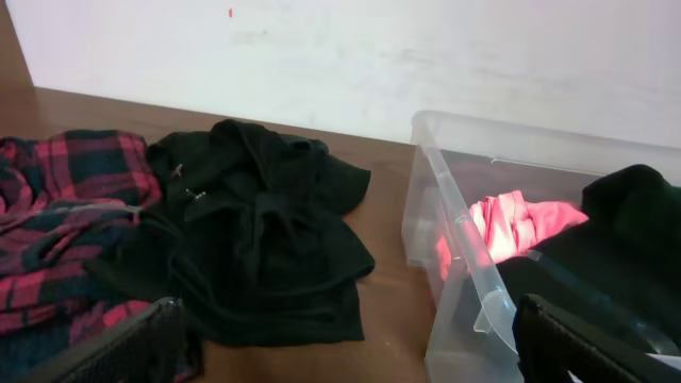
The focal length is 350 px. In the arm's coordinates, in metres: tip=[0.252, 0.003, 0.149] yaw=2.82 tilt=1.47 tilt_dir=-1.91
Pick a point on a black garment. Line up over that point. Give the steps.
Black garment: pixel (245, 246)
Going straight down, the gripper lands: below the image
Offset right in the image ≈ -0.059 m
Offset up in the image ≈ 0.150 m
Image right, in the arm's axes = (cos(yaw), sin(yaw)) = (cos(2.82), sin(2.82)) = (-0.949, 0.316)
Image up, in the arm's axes = (-sin(yaw), cos(yaw)) = (-0.316, -0.949)
Move = offset right × image right + offset up × image up = -0.059 × (-0.949, 0.316) + 0.150 × (-0.316, -0.949) = (0.009, -0.161) m
Target = tip + move = (0.252, 0.003) + (0.009, -0.161) = (0.261, -0.158) m
Distance to move = √(0.009² + (-0.161)²) = 0.161 m
Lined up already (within 0.02 m)? 0.161 ≥ 0.02, so no
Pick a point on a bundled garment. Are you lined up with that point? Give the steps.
Bundled garment: pixel (77, 176)
Going straight down, the gripper lands: below the image
Offset right in the image ≈ -0.240 m
Offset up in the image ≈ 0.226 m
Image right, in the arm's axes = (cos(yaw), sin(yaw)) = (cos(2.82), sin(2.82)) = (-0.949, 0.316)
Image up, in the arm's axes = (-sin(yaw), cos(yaw)) = (-0.316, -0.949)
Move = offset right × image right + offset up × image up = -0.240 × (-0.949, 0.316) + 0.226 × (-0.316, -0.949) = (0.156, -0.290) m
Target = tip + move = (0.252, 0.003) + (0.156, -0.290) = (0.408, -0.287) m
Distance to move = √(0.156² + (-0.290)²) = 0.329 m
Lined up (within 0.02 m)? 0.329 ≥ 0.02, so no
